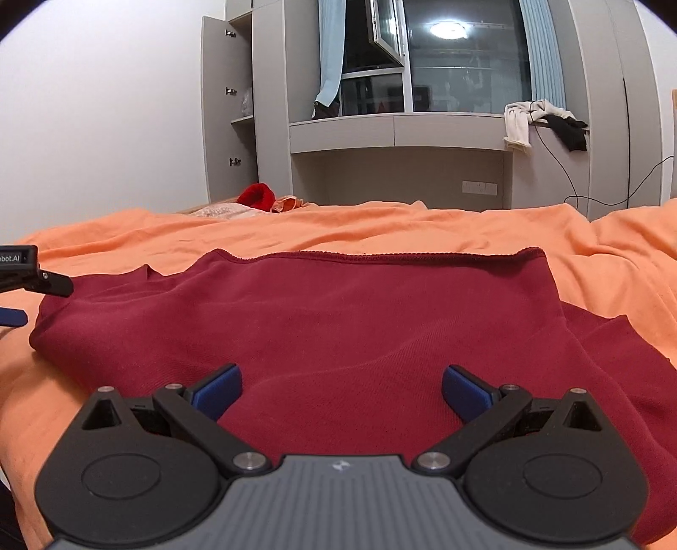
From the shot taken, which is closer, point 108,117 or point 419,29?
point 108,117

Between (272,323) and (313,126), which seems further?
(313,126)

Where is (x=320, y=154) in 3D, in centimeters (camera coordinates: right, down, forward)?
(-17.4, -104.9, 221.1)

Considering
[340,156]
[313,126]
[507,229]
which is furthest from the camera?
[340,156]

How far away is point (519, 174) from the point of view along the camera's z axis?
1.41 m

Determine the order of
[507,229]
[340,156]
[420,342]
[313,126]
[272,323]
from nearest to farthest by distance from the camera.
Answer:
[420,342] < [272,323] < [507,229] < [313,126] < [340,156]

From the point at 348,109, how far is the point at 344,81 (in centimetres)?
25.6

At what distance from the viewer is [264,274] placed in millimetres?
308

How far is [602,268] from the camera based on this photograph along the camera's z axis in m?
0.25

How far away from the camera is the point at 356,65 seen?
2.10m

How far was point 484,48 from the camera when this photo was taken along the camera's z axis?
70.10 inches

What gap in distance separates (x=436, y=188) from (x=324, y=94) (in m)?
1.04

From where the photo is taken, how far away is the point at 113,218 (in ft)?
2.04

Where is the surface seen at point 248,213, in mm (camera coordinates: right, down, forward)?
(-331, -278, 1031)

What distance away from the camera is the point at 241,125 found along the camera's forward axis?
2.08 m

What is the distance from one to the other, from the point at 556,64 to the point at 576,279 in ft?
7.26

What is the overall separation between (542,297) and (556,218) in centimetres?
35.0

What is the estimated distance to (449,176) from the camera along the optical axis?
80.75 inches

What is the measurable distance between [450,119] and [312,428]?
1.77 m

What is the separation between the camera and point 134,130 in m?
1.34

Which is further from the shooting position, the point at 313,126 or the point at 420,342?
the point at 313,126

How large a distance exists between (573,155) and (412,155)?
3.820ft

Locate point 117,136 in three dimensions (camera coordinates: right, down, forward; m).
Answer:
(-1.263, -0.875, 1.250)
